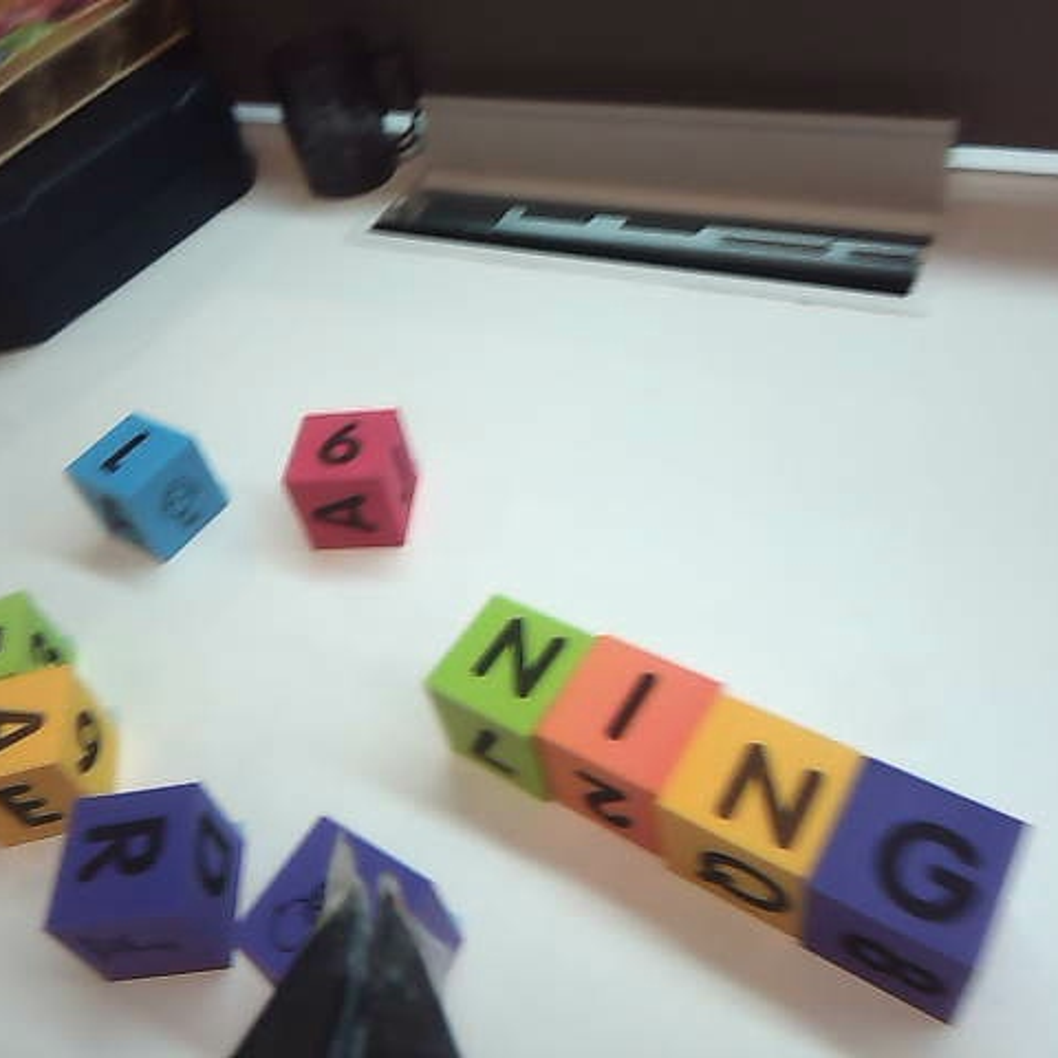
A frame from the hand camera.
Lengthwise, the purple block at (907, 882) comes in at around 7 centimetres.
The nearer to the camera, of the purple block at (907, 882) and the blue block at (148, 483), is the purple block.
Width-wise, the blue block at (148, 483) comes in at 6 centimetres.
